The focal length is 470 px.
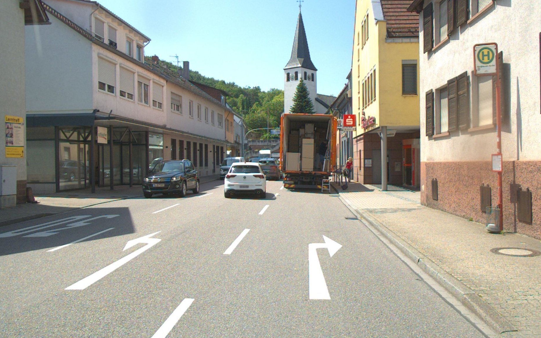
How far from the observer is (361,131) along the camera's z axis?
30.4 m

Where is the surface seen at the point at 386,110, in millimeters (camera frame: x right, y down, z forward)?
(5798, -2755, 23426)

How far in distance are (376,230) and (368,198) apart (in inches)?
344

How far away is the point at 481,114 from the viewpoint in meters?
11.7

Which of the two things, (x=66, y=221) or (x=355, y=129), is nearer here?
(x=66, y=221)

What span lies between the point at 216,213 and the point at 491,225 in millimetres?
7547

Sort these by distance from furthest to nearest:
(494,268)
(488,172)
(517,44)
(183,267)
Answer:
(488,172) → (517,44) → (183,267) → (494,268)

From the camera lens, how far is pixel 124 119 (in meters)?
26.0

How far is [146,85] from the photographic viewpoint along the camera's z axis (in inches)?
1140

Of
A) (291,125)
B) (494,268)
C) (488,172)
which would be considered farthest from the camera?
(291,125)

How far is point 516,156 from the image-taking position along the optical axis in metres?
9.62

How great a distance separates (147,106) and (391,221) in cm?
2094

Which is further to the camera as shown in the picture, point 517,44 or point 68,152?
point 68,152

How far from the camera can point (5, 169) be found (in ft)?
52.7

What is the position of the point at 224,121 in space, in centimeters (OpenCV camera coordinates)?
(-506, -493, 5147)

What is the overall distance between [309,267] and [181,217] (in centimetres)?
691

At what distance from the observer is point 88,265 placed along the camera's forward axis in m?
7.27

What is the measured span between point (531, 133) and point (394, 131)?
56.8 feet

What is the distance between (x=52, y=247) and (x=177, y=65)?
1918 inches

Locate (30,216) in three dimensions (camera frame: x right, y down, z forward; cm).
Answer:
(-715, 136, 1424)

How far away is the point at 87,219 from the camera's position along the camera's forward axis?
13847 mm

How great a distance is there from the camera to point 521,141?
943 centimetres

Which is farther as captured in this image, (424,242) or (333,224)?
(333,224)
